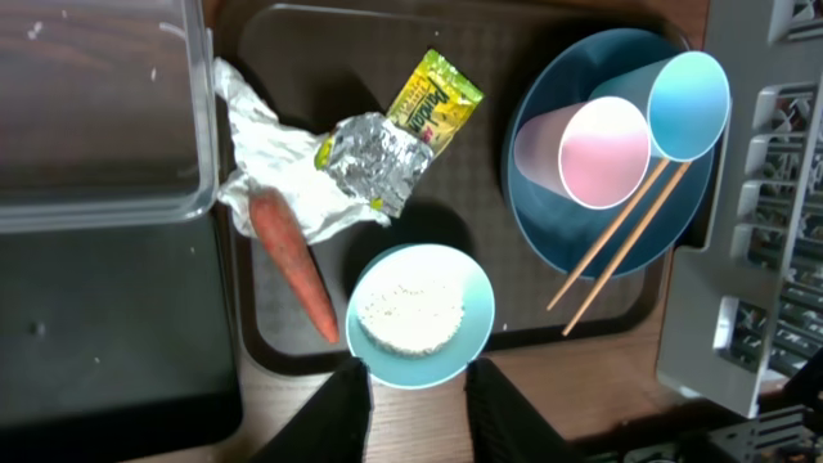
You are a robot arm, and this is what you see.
**If the robot turned its wrist camera as little as possible so that the crumpled tissue just slipped out of view, would it turn right or left?**
Right.

**Measuring in pixels up from the bottom edge of the photo, is the yellow-green wrapper at a greater height than the crumpled tissue?**
Yes.

**If this photo were printed on clear film and viewed from the front, would the crumpled tissue be on the right or left of the yellow-green wrapper?**
Left.

**In the camera's image, would moving the orange carrot straight to the left head it toward the yellow-green wrapper?**
No.

**If a level laser beam moves downward across the image from its top, which of the foil ball or the orange carrot does it cross first?**
The foil ball.

